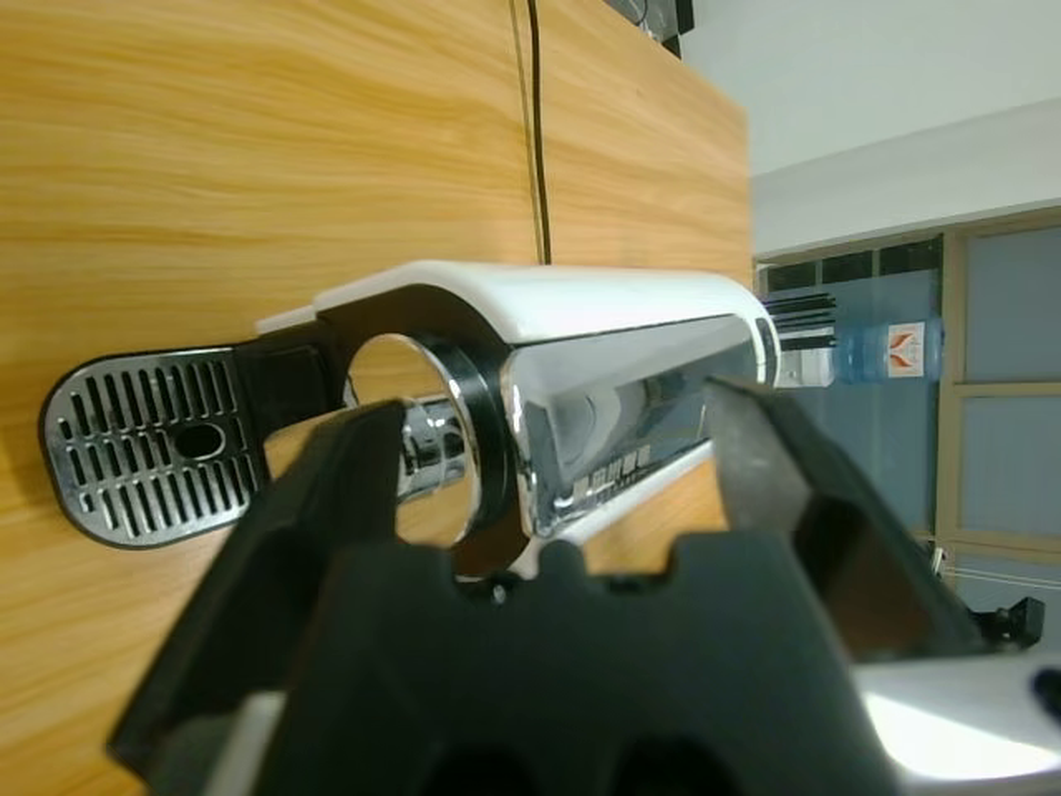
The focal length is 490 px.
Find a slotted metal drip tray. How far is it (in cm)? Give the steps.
Location: (156, 465)
Edge pixels: (125, 357), (177, 537)
Size in the image = √((177 - 125)² + (537 - 357)²) = 187 px
True size ≈ 8.1 cm
Depth = focal length × true size / size in the image = 490 × 8.1 / 187 = 21.2 cm
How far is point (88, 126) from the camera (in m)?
0.209
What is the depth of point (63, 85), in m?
0.200
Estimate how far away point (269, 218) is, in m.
0.270
